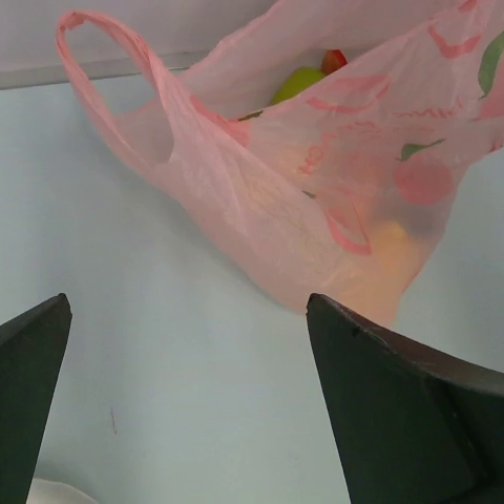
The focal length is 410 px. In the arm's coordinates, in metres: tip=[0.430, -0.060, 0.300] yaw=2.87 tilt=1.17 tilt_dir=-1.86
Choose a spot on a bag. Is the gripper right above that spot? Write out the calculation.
Bag: at (327, 193)
Where the gripper would land: (181, 343)
Error right in the picture ≈ 0.137 m
Error up in the picture ≈ 0.134 m
Picture right, in the arm's axes = (cos(yaw), sin(yaw)) = (cos(2.87), sin(2.87)) = (-0.963, 0.268)
Picture up, in the arm's axes = (-sin(yaw), cos(yaw)) = (-0.268, -0.963)
Move = error right * picture right + error up * picture up = 0.137 * (-0.963, 0.268) + 0.134 * (-0.268, -0.963) = (-0.168, -0.092) m
Target = tip + move = (0.430, -0.060) + (-0.168, -0.092) = (0.262, -0.152) m
Length of the move = sqrt((-0.168)^2 + (-0.092)^2) = 0.192 m
Lined up (within 0.02 m)? 0.192 >= 0.02, so no
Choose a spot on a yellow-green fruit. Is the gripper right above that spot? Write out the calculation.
Yellow-green fruit: at (306, 76)
Where the gripper would land: (181, 343)
Error right in the picture ≈ 0.134 m
Error up in the picture ≈ 0.278 m
Picture right, in the arm's axes = (cos(yaw), sin(yaw)) = (cos(2.87), sin(2.87)) = (-0.963, 0.268)
Picture up, in the arm's axes = (-sin(yaw), cos(yaw)) = (-0.268, -0.963)
Move = error right * picture right + error up * picture up = 0.134 * (-0.963, 0.268) + 0.278 * (-0.268, -0.963) = (-0.204, -0.232) m
Target = tip + move = (0.430, -0.060) + (-0.204, -0.232) = (0.226, -0.292) m
Length of the move = sqrt((-0.204)^2 + (-0.232)^2) = 0.309 m
Lined up (within 0.02 m)? 0.309 >= 0.02, so no
